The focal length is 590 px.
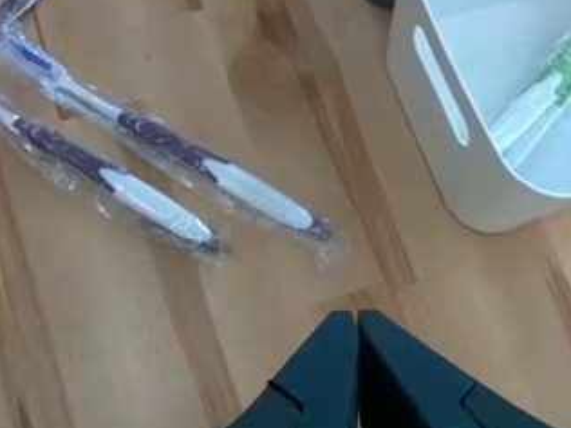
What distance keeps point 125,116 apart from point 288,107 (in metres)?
0.083

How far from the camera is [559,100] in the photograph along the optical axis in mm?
290

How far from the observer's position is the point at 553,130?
1.017 feet

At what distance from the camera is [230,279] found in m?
0.283

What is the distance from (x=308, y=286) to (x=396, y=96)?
0.375 feet

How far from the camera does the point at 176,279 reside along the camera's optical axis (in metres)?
0.281

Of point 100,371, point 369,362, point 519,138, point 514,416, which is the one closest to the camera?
point 514,416

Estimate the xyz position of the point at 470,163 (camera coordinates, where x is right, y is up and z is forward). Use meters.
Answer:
(0.081, 0.022, 0.254)

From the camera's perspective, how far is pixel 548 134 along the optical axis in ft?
1.014

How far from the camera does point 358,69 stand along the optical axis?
32.1cm

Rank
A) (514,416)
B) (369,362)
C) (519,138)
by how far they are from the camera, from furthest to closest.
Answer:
(519,138) > (369,362) > (514,416)

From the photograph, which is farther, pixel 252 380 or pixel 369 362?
pixel 252 380

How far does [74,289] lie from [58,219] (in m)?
0.036

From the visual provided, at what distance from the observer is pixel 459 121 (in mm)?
259

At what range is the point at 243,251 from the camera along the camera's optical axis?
0.287 meters

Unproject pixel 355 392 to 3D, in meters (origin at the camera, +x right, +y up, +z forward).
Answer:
(0.009, -0.023, 0.073)

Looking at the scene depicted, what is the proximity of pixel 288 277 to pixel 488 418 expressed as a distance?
0.221m

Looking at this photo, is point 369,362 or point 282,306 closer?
point 369,362

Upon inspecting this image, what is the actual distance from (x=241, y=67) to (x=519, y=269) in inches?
7.05

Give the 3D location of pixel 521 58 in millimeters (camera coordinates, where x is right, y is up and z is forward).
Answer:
(131, 86, 323)

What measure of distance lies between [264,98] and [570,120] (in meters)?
0.165

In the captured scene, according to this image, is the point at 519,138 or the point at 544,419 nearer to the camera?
the point at 544,419

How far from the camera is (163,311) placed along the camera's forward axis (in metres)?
0.276
